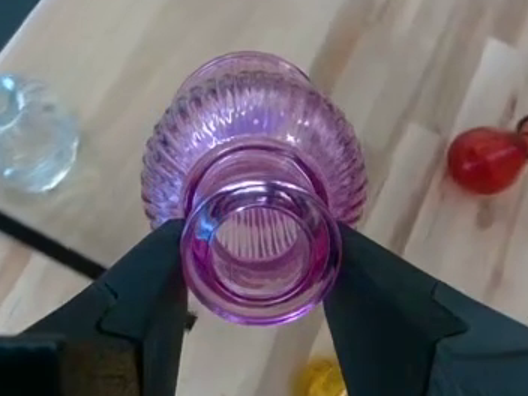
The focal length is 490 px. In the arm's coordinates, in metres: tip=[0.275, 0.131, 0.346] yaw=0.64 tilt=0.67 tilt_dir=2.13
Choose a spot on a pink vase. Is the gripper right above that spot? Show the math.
Pink vase: pixel (254, 171)
Spot straight below the gripper: (260, 243)
Error right in the image ≈ -0.003 m
Error up in the image ≈ 0.013 m
Image right, in the arm's axes = (cos(yaw), sin(yaw)) = (cos(0.64), sin(0.64)) = (0.802, 0.597)
Image up, in the arm's axes = (-sin(yaw), cos(yaw)) = (-0.597, 0.802)
Move = error right · image right + error up · image up = -0.003 · (0.802, 0.597) + 0.013 · (-0.597, 0.802) = (-0.010, 0.009) m
Target = tip + move = (0.275, 0.131) + (-0.010, 0.009) = (0.265, 0.140) m
Distance to move = √((-0.010)² + 0.009²) = 0.013 m
Lined up (within 0.02 m)? 0.013 < 0.02, so yes
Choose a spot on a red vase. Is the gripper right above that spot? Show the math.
Red vase: pixel (491, 152)
Spot straight below the gripper: (260, 243)
Error right in the image ≈ 0.264 m
Error up in the image ≈ 0.132 m
Image right, in the arm's axes = (cos(yaw), sin(yaw)) = (cos(0.64), sin(0.64)) = (0.802, 0.597)
Image up, in the arm's axes = (-sin(yaw), cos(yaw)) = (-0.597, 0.802)
Move = error right · image right + error up · image up = 0.264 · (0.802, 0.597) + 0.132 · (-0.597, 0.802) = (0.133, 0.263) m
Target = tip + move = (0.275, 0.131) + (0.133, 0.263) = (0.408, 0.394) m
Distance to move = √(0.133² + 0.263²) = 0.295 m
Lined up (within 0.02 m)? 0.295 ≥ 0.02, so no
